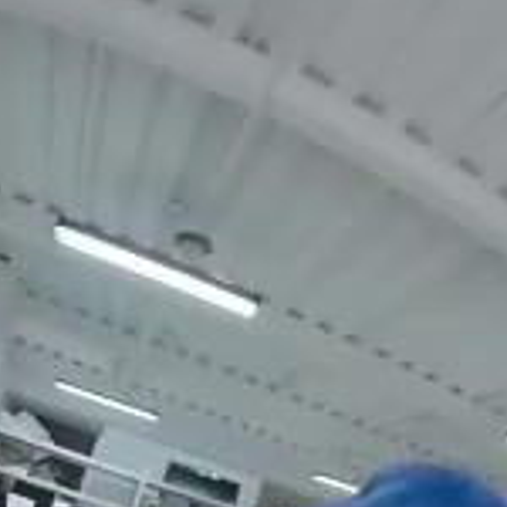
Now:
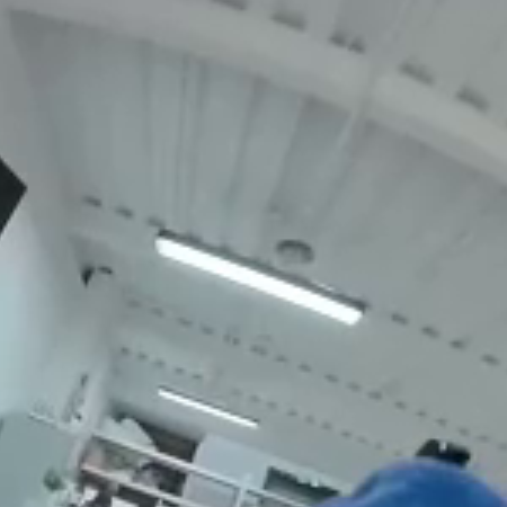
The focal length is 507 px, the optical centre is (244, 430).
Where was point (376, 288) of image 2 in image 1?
[273, 283]
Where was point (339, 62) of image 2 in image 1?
[243, 60]
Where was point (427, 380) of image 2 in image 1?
[322, 373]
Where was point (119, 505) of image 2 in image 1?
[16, 500]
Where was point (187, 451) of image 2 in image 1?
[85, 444]
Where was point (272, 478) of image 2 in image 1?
[172, 471]
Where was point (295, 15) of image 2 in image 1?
[204, 12]
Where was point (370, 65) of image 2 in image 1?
[273, 66]
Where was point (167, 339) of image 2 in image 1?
[64, 330]
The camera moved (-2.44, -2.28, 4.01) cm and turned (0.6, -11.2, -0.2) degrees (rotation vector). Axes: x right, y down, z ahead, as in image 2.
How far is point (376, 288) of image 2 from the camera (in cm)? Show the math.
In image 1: (273, 283)
Lens distortion: small
With the camera's turn undone = (273, 283) rotated by (-0.6, 11.2, 0.2) degrees = (375, 285)
Disparity in y = 285 − 288 = -3 px, too small to triangulate
Depth by eye ≈ 316.0 cm
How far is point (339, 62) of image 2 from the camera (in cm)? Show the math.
In image 1: (243, 60)
Lens distortion: too large to triangulate
Depth by eye ≈ 163.4 cm
